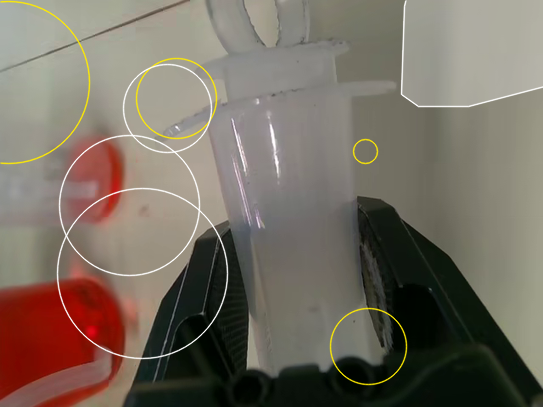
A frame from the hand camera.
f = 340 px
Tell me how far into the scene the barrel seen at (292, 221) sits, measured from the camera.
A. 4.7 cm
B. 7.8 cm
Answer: B
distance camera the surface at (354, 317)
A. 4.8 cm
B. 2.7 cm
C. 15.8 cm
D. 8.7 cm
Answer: D
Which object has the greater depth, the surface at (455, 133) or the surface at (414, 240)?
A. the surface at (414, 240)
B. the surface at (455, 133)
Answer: B
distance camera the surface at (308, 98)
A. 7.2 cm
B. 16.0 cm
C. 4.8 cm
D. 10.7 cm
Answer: A
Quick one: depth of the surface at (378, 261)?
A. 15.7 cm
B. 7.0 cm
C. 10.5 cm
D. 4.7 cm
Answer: B
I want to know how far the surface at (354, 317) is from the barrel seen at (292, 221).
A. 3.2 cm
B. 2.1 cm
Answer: A
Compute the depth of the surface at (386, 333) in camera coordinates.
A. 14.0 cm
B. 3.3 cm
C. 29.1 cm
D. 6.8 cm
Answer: D
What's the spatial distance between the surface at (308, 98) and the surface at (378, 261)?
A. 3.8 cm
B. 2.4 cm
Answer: A
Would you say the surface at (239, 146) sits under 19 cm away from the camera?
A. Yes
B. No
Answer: A
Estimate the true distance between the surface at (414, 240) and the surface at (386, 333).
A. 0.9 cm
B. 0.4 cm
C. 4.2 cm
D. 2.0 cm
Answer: D
